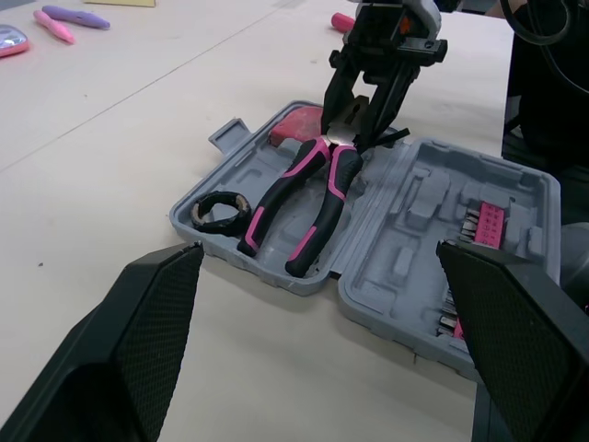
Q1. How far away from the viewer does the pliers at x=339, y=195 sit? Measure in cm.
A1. The distance from the camera to the pliers at x=339, y=195 is 23.7 cm.

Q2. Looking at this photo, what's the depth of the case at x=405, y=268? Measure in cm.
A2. Seen from the camera, the case at x=405, y=268 lies at a depth of 23.7 cm.

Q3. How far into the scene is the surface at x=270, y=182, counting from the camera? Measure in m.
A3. The surface at x=270, y=182 appears at a camera distance of 0.294 m.

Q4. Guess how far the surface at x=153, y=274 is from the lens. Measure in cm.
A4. Measured from the camera, the surface at x=153, y=274 is 7.2 cm away.

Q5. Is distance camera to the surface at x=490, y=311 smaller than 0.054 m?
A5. no

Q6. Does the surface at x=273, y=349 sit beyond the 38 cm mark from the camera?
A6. no

